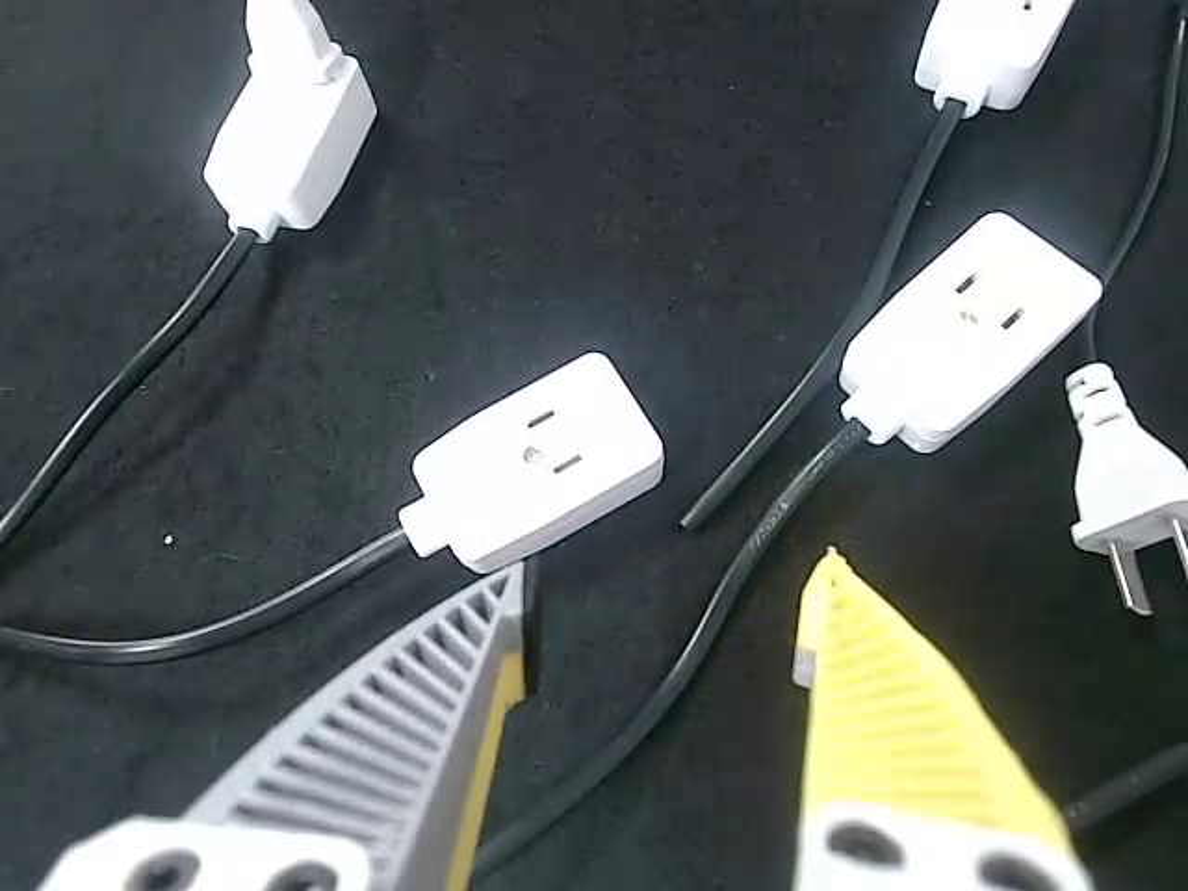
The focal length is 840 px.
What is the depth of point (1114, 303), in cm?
19.5
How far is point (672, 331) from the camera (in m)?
0.205
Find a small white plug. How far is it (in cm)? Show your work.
Pixel: (567, 450)
Edge pixels: (409, 537), (641, 408)
Apparent span = sqrt((641 - 409)^2 + (537 - 408)^2) = 265 px
Actual span: about 5.6 cm
Distance = focal length * actual span / apparent span = 840 * 5.6 / 265 = 17.8 cm
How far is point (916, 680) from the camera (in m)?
0.097
